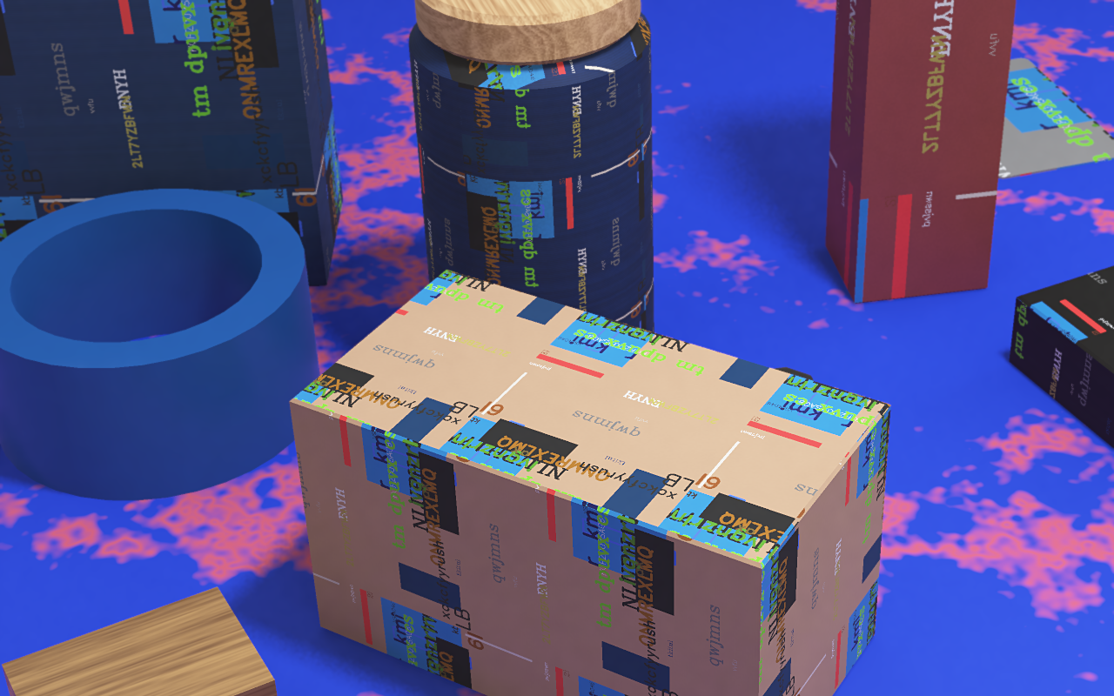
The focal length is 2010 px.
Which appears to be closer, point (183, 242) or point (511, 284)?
point (511, 284)

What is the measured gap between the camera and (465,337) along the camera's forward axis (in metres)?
0.522

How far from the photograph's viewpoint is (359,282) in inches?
27.21

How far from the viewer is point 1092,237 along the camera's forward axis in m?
0.697

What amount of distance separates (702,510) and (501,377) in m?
0.073

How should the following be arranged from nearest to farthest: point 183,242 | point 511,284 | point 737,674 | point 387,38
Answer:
point 737,674, point 511,284, point 183,242, point 387,38

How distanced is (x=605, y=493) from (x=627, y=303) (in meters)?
0.151

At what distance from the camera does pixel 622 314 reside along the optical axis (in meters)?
0.609

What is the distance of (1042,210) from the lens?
0.714 meters

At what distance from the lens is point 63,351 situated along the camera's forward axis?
57.6 centimetres

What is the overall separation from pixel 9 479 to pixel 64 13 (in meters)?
0.148

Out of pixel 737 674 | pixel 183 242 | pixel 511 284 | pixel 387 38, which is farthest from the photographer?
pixel 387 38

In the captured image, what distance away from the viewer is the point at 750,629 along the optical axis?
1.494 feet

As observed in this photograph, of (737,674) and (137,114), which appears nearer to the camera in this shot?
(737,674)

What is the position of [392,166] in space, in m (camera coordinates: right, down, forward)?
(-0.062, -0.069, 0.758)

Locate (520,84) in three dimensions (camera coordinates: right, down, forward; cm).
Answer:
(-1.0, -7.3, 55.5)

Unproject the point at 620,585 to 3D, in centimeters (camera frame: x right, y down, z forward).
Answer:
(1.5, 5.6, 47.2)

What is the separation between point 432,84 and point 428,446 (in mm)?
130

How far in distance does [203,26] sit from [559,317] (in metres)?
0.180

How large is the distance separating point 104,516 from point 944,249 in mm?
282

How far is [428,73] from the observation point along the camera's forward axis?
1.863 ft

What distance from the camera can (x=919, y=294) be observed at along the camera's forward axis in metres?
0.669
